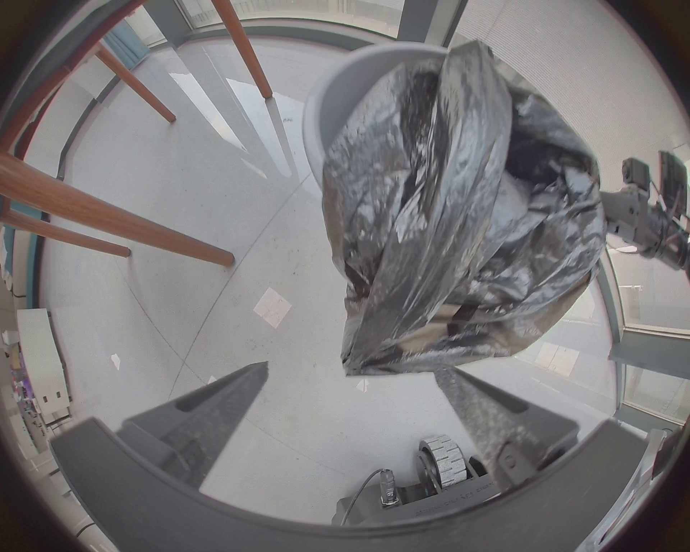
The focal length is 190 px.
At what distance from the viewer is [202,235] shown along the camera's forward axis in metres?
0.33

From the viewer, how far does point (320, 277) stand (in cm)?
33.3

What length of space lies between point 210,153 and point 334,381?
579 mm

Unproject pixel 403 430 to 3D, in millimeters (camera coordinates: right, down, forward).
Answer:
(129, 340, 331)

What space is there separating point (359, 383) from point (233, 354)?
0.846 ft

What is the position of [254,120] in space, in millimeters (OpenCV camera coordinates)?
(-215, -374, 337)

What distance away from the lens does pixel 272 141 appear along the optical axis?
13.26 inches

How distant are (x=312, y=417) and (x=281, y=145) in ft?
1.88

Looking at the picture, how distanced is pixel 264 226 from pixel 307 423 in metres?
0.41

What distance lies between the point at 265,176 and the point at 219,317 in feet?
0.99

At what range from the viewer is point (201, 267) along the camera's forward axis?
13.00 inches

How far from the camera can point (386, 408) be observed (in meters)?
0.33

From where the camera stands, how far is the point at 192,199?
332 millimetres

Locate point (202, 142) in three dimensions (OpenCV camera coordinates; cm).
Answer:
(-36.2, -34.3, 33.4)

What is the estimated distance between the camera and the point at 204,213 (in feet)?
1.09

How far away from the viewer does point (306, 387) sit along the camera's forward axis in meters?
0.33

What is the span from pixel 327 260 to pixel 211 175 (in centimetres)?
33.7

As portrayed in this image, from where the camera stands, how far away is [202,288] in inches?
12.96
